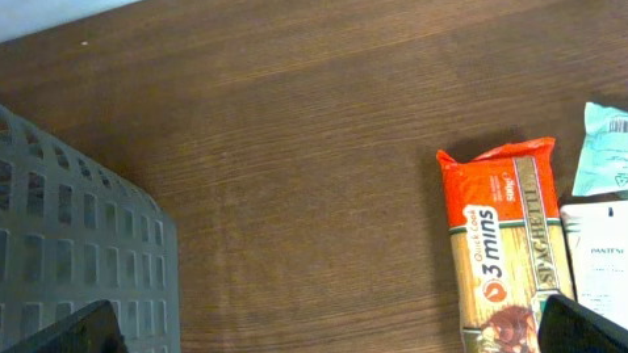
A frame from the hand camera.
(1) Is the spot at pixel (50, 87) or is the spot at pixel (153, 215) the farther one from the camera?
1: the spot at pixel (50, 87)
2: the spot at pixel (153, 215)
Solution: 1
(2) Quick one: depth of the spot at pixel (605, 85)?
1: 364mm
2: 227mm
Solution: 1
(3) How much larger is the depth of the spot at pixel (50, 32) than that of the spot at pixel (506, 331)?
1: 242mm
2: 2171mm
3: 503mm
4: 1045mm
Solution: 1
(4) So how far away from us is the spot at pixel (200, 280) in this picture?
1: 747mm
2: 1360mm
3: 2475mm
4: 411mm
Solution: 4
(5) How much is the distance from the spot at pixel (200, 280) to the spot at pixel (50, 87)?
1: 480mm
2: 313mm
Solution: 2
(6) Work out how far the spot at pixel (381, 103) is from the camera's viewpoint.
1: 1308mm
2: 412mm
3: 735mm
Solution: 2
